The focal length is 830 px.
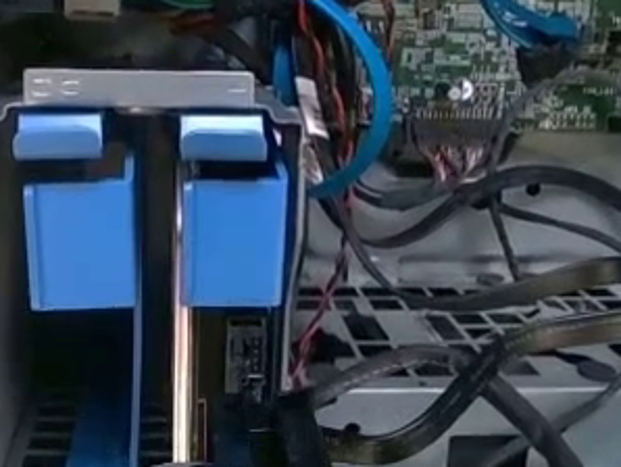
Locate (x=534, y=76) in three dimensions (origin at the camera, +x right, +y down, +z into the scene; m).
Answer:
(0.080, -0.057, 0.308)

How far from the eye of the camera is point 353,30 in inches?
7.46

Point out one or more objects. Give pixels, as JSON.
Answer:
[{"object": "blue wire", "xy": [367, 53]}]

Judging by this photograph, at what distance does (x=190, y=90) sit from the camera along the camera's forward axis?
0.509 feet

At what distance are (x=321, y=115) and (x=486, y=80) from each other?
9.3cm

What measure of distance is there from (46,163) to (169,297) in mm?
46

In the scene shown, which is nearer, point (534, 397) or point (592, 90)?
point (534, 397)

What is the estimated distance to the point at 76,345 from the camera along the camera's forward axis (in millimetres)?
286

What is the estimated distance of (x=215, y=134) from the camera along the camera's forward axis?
15.4cm

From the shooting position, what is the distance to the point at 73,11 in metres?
0.193

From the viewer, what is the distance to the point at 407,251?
1.096 ft

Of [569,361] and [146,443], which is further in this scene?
[569,361]

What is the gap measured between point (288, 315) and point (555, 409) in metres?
0.111

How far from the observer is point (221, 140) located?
155 millimetres

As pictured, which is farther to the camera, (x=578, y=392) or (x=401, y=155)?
(x=401, y=155)

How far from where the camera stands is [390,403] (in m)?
0.247

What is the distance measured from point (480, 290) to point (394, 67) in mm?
90

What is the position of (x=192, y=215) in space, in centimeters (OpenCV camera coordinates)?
(-2.3, -0.4, 16.1)
